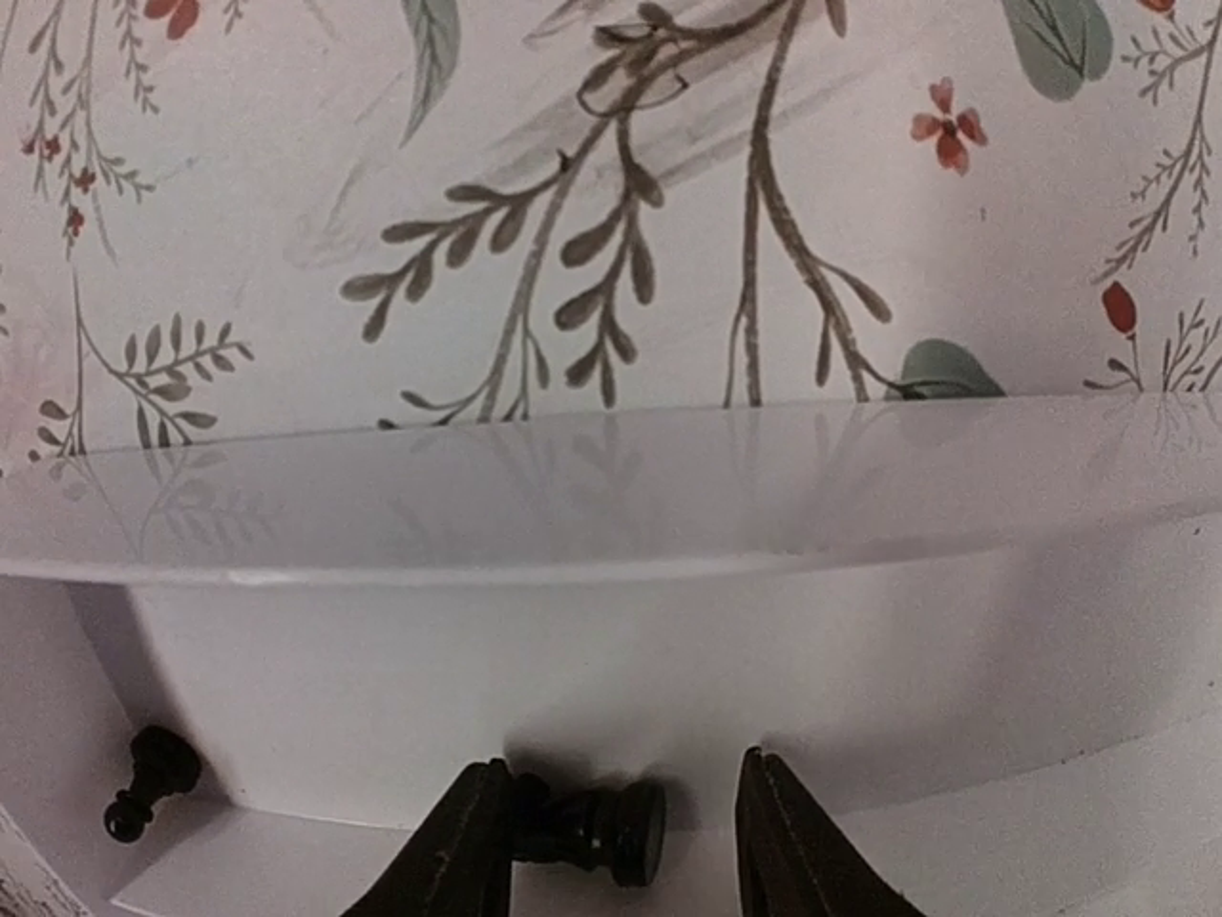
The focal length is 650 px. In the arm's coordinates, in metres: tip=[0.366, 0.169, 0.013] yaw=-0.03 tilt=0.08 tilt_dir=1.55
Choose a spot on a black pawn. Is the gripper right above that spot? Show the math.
Black pawn: pixel (167, 768)
Going straight down, the gripper lands at: (622, 787)
Offset right in the image ≈ -0.088 m
Offset up in the image ≈ -0.007 m (measured in the arm's xy plane; from this camera angle, the point appears above the landing spot)
Image right, in the arm's axes = (cos(yaw), sin(yaw)) = (cos(-0.03), sin(-0.03)) = (1.000, -0.030)
Image up, in the arm's axes = (-sin(yaw), cos(yaw)) = (0.030, 1.000)
Move = offset right × image right + offset up × image up = -0.088 × (1.000, -0.030) + (-0.007) × (0.030, 1.000) = (-0.088, -0.004) m
New position = tip + move = (0.366, 0.169) + (-0.088, -0.004) = (0.278, 0.165) m
Distance to move = √((-0.088)² + (-0.004)²) = 0.088 m
Lined up (within 0.02 m)? 0.088 ≥ 0.02, so no
